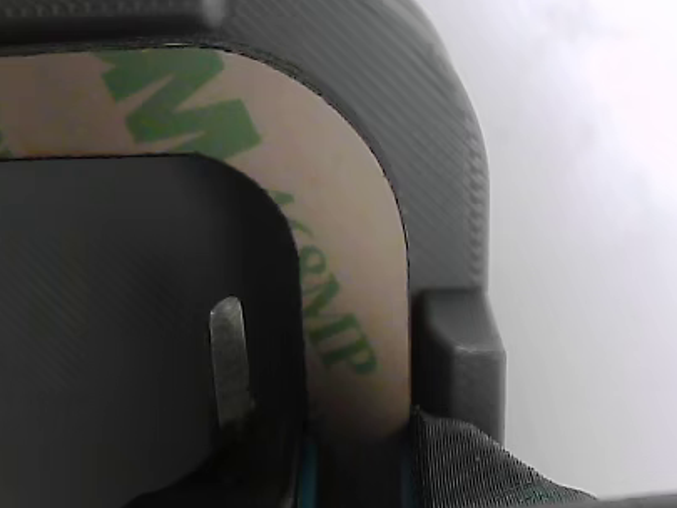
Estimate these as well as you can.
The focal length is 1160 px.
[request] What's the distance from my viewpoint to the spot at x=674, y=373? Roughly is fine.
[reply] approximately 21 centimeters
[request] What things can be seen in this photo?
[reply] Grey ridged frame, tan strip with green lettering, dark panel, dark fabric, pale background
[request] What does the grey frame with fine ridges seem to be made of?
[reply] Plastic, probably 3D printed
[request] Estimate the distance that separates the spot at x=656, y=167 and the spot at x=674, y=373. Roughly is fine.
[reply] approximately 4 centimeters
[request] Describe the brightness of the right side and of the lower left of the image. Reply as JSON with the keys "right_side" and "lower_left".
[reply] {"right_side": "very bright", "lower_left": "dark"}
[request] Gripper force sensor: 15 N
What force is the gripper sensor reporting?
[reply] 15 N
